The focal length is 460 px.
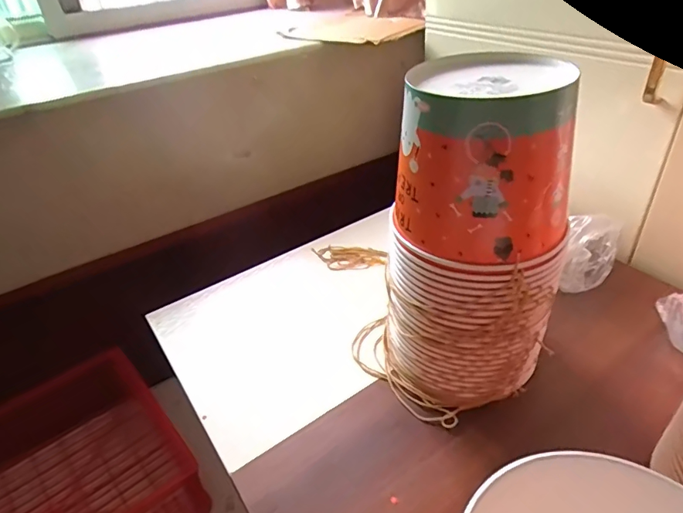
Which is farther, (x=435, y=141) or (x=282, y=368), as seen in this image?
(x=282, y=368)

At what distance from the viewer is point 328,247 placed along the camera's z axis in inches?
28.93

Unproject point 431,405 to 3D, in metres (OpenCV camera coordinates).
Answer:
(0.093, 0.154, 0.474)

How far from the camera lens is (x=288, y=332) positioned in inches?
29.58

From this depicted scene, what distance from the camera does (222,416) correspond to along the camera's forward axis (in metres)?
0.733

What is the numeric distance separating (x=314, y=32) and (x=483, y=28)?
365mm

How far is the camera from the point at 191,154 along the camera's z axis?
113.0cm

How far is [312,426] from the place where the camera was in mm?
463

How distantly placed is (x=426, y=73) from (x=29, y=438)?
3.173 feet

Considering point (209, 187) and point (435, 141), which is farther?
point (209, 187)

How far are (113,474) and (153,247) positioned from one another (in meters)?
0.444

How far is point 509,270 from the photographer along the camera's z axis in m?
0.374

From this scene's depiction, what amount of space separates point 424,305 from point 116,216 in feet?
3.665

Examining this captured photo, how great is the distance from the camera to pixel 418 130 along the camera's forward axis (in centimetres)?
36.5

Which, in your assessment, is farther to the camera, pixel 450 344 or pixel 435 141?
pixel 450 344

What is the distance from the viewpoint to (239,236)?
1000 mm

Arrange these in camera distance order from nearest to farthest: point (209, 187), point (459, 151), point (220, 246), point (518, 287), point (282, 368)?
point (459, 151), point (518, 287), point (282, 368), point (220, 246), point (209, 187)

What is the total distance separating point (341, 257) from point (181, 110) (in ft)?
1.619

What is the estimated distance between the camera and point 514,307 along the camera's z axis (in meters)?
0.396

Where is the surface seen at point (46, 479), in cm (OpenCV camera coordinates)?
(-55.4, 41.9, 85.8)

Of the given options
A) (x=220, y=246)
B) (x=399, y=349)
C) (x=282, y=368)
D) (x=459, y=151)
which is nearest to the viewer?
(x=459, y=151)

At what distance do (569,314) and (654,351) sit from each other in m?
0.092

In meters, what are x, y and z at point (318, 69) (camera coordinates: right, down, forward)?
(-0.048, -0.389, 0.954)
